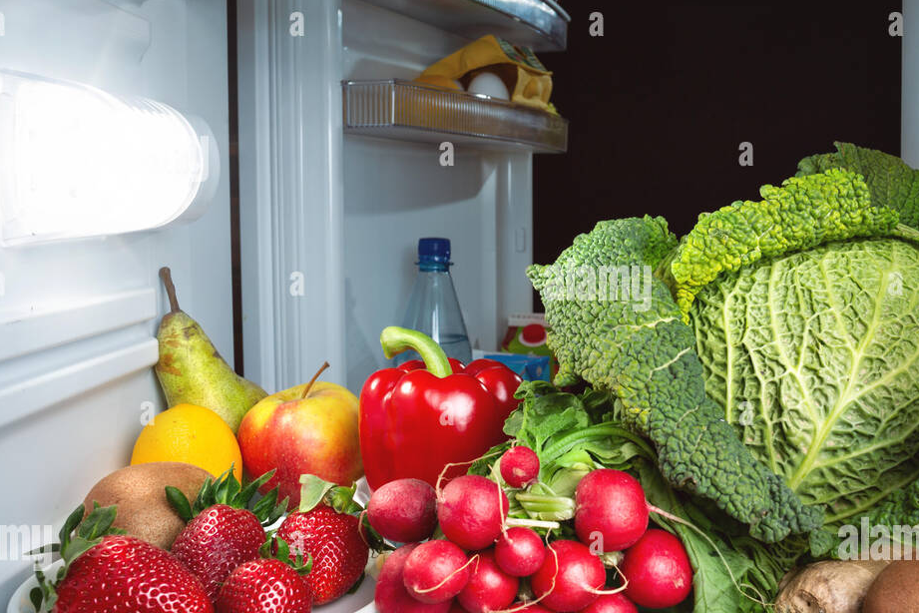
Question: How far is the bunch of radish @ (523,566) to the savoy cabbage @ (813,346)? A rough figure will do. Answer in a sentence.
Answer: My estimate is 188mm.

Question: please estimate depth for the bunch of radish
A rough figure will do. Tell me briefly.
Answer: Somewhere near 552mm.

Question: i need the depth for the savoy cabbage
A rough figure will do. Tell me briefly.
Answer: Somewhere near 646mm.

